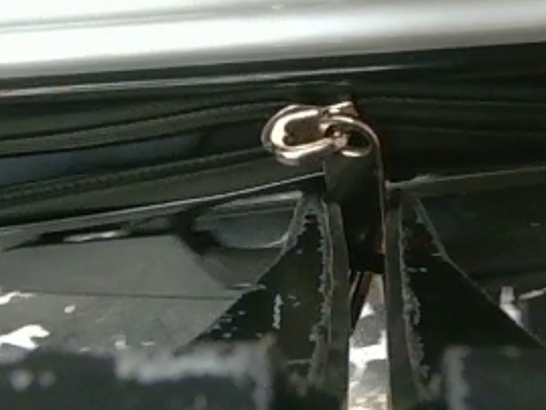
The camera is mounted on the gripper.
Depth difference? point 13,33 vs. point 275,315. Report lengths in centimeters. 17.0
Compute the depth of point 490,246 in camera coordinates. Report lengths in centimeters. 23.7
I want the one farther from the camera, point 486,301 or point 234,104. point 234,104
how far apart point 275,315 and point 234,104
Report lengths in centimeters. 17.1
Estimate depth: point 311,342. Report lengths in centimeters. 8.7
